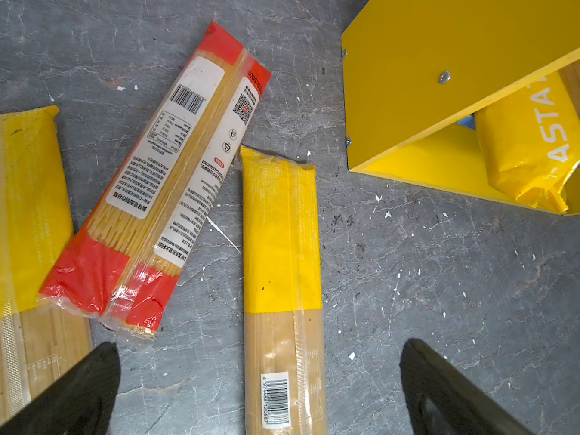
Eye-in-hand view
nearer the camera? pixel [310, 94] or the loose red-ended bag located at [162, 174]
The loose red-ended bag located at [162, 174]
pixel [55, 0] further from lens than pixel [379, 202]
Nope
Checking: how far is pixel [236, 389] from my camera right now, in centimetres?
27.3 cm
Which one is farther, camera-wise: pixel [321, 184] or pixel [245, 284]?
Pixel [321, 184]
